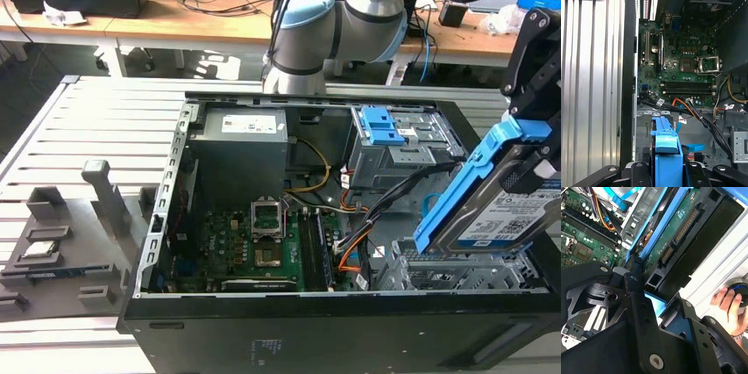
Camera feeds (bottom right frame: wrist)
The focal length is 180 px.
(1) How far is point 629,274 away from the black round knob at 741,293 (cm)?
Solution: Approx. 41.1 cm.
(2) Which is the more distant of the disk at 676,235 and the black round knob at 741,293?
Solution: The black round knob.
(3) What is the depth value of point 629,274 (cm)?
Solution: Approx. 11.9 cm.
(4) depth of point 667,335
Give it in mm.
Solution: Approx. 89 mm.
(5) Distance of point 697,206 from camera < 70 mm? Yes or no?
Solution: No.
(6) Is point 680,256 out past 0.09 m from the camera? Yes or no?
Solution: Yes.
